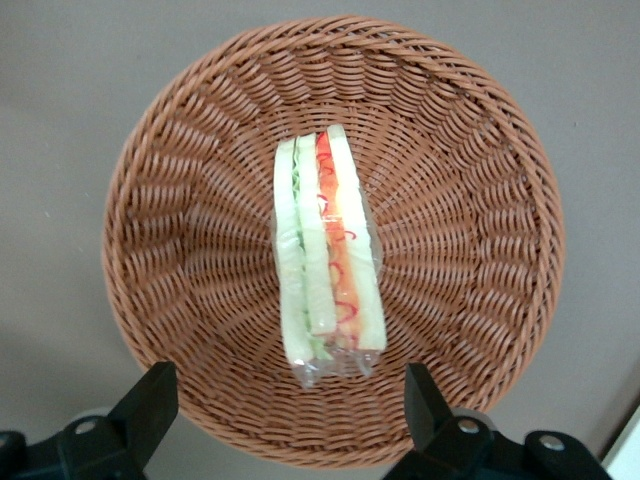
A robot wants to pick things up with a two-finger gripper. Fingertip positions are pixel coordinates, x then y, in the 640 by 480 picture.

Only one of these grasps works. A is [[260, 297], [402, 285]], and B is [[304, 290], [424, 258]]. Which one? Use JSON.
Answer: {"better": "A", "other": "finger_hits_object"}

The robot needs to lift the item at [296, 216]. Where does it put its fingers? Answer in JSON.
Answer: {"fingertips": [[259, 299], [407, 263]]}

